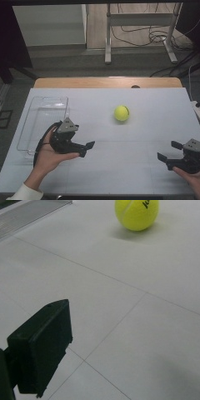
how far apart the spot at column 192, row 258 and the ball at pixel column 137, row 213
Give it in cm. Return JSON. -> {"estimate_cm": 10.0}
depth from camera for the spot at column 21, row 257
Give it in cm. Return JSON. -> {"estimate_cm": 31.9}
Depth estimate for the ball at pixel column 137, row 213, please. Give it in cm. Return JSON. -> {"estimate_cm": 24.6}
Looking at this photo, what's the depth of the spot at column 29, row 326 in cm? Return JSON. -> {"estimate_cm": 7.4}
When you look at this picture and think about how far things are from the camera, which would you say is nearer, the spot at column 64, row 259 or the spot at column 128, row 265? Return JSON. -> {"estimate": "spot at column 128, row 265"}
